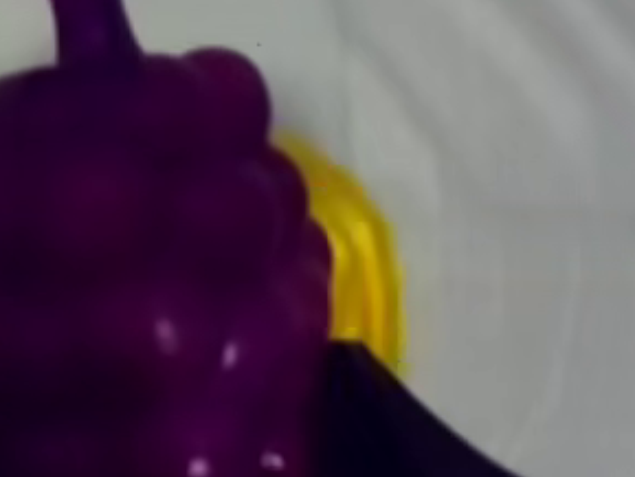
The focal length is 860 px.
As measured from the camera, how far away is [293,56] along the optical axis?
355mm

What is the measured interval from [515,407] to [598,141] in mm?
137

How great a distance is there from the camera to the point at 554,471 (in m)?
0.377

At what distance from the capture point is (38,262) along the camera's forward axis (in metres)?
0.101

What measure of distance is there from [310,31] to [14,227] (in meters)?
0.275

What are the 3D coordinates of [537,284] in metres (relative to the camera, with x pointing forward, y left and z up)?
(0.385, -0.101, -0.022)

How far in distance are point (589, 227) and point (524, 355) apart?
0.072m

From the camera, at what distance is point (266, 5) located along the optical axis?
0.353 meters

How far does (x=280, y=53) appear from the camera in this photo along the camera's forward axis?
352mm

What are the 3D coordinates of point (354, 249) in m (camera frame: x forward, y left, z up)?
(0.256, -0.011, -0.003)

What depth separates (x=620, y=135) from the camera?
41.5cm

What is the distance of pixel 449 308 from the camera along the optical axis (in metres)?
0.366

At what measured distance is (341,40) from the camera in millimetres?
365

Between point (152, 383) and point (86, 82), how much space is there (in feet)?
0.131

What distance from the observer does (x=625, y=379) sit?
15.64 inches

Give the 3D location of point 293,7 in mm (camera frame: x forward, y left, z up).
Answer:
(358, 9, 99)
